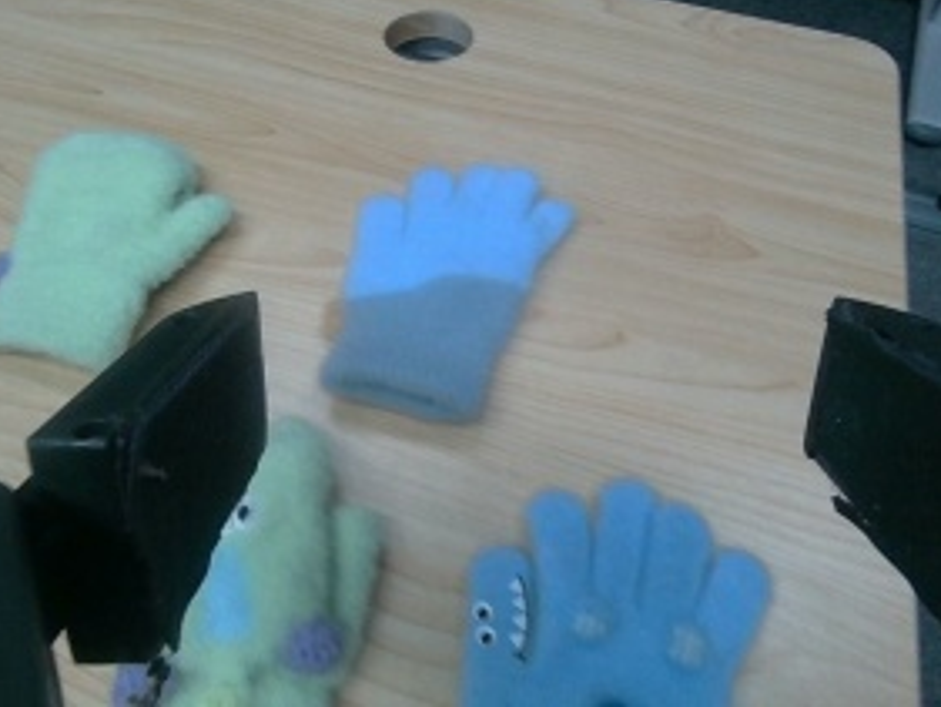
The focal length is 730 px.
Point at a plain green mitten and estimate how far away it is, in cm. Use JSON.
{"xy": [92, 246], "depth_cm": 28.1}
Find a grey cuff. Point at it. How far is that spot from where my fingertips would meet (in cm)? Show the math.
Where the fingertips would meet: at (521, 346), depth ≈ 11.2 cm
Grey cuff: at (447, 293), depth ≈ 28.0 cm
Ahead = object depth - fingertip depth = 28.0 - 11.2 = 16.8 cm
Right of the fingertips ≈ -1.5 cm
Down from the fingertips ≈ -1.1 cm
Distance = √(ahead² + right² + down²) = √(16.8² + (-1.5)² + (-1.1)²) = 16.9 cm
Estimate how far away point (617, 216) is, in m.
0.323
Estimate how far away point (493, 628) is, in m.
0.211
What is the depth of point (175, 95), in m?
0.370
